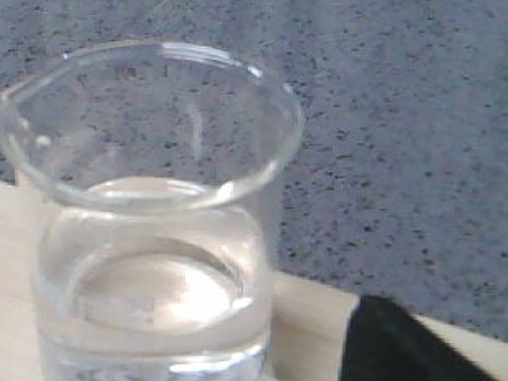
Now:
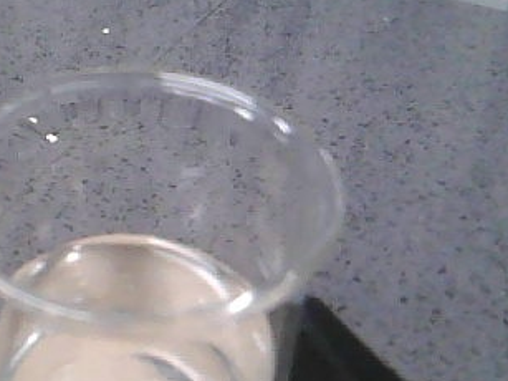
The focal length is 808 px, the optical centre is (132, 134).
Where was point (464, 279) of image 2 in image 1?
[489, 155]
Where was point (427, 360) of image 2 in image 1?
[454, 224]
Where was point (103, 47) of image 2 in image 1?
out of view
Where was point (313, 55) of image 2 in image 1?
out of view
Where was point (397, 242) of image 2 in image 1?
[421, 129]
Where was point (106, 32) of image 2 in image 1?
out of view
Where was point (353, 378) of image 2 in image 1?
on the gripper
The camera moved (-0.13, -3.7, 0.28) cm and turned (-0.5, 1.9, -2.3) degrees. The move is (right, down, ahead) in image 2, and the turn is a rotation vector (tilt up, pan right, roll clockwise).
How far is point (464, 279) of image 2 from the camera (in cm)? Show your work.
Match in image 1: (489, 155)
Lens distortion: small
Without the rotation = (489, 155) rotated by (0.5, -1.9, 2.3) degrees = (456, 161)
Shift in y = 161 - 279 = -118 px
Pixels from centre = 161 - 134 = 27 px
Depth = (focal length * move down - pixels from centre * move ahead) / shift = (808 * (-3.7) - 27 * 0.28) / (-118) = (-2989.6 - 7.56) / (-118) = -2997.16 / (-118) = 25.4 cm
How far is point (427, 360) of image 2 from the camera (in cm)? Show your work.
Match in image 1: (454, 224)
Lens distortion: small
Without the rotation = (454, 224) rotated by (0.5, -1.9, 2.3) degrees = (419, 228)
Shift in y = 228 - 360 = -132 px
Pixels from centre = 228 - 134 = 94 px
Depth = (focal length * move down - pixels from centre * move ahead) / shift = (808 * (-3.7) - 94 * 0.28) / (-132) = (-2989.6 - 26.32) / (-132) = -3015.92 / (-132) = 22.8 cm
